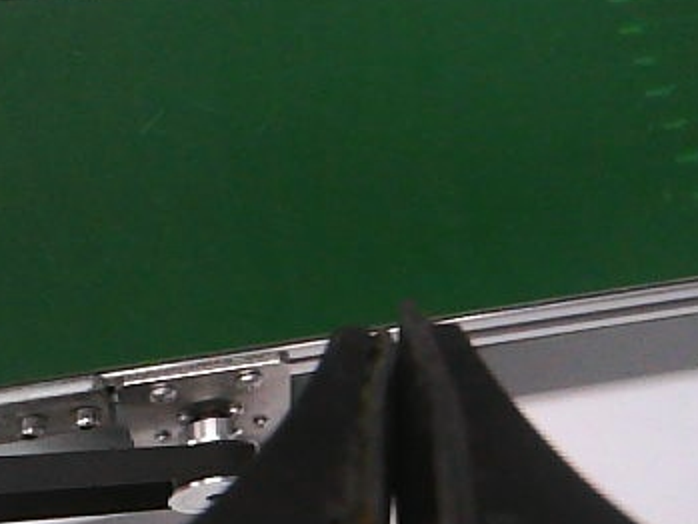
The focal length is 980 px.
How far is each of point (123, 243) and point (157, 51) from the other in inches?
3.04

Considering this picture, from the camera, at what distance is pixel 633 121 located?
331 mm

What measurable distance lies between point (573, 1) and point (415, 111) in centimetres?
8.1

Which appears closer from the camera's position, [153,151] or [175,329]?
[175,329]

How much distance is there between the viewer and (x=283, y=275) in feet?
0.985

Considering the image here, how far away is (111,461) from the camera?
28.9 cm

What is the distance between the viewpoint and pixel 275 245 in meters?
0.305

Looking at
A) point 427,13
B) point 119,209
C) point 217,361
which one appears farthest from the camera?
point 427,13

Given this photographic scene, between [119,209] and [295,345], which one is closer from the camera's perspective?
[295,345]

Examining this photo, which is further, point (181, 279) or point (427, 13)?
point (427, 13)

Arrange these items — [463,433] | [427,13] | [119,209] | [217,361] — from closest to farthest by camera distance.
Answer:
1. [463,433]
2. [217,361]
3. [119,209]
4. [427,13]

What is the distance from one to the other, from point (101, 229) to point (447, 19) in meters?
0.144

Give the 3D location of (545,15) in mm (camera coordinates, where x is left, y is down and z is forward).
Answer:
(-73, -91, 354)

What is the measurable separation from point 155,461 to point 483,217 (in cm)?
12.3

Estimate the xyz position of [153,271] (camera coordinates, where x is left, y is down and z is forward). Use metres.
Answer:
(0.059, 0.002, 0.300)

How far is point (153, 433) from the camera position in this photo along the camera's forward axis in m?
0.310

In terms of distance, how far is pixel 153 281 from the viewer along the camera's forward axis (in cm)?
29.9

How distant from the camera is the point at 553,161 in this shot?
1.059ft

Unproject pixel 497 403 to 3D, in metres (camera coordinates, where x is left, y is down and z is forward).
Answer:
(-0.014, 0.013, 0.095)

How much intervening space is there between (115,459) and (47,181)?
0.296ft

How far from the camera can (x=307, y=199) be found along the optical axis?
31.4 cm

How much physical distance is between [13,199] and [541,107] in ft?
0.576

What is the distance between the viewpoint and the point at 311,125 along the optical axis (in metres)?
0.328
